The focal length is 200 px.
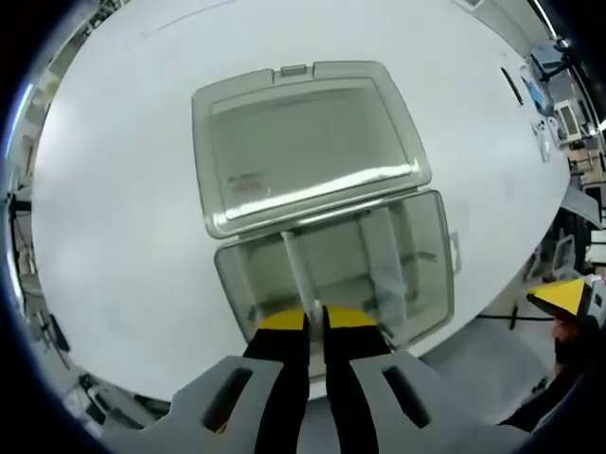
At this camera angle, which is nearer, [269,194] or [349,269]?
[269,194]

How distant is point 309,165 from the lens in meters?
0.142

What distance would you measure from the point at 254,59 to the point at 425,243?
0.833 feet

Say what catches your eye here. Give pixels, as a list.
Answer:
- clear box (331, 274)

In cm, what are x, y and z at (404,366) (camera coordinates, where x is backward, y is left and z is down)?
(-4.8, -3.0, 4.8)

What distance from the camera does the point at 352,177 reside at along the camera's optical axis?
0.146 m

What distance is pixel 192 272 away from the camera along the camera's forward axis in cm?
15.2

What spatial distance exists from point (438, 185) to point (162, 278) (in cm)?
29.3

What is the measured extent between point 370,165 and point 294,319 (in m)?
0.121

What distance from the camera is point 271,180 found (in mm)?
135

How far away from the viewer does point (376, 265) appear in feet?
0.560

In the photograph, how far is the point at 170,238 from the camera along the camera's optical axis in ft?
0.490

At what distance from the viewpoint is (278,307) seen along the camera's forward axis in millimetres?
160

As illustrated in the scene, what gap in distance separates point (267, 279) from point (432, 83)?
30.3cm

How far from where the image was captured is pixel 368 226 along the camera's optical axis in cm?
16.8

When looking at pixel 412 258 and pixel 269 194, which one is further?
pixel 412 258

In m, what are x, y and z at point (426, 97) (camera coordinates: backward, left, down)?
(-0.181, -0.140, -0.149)
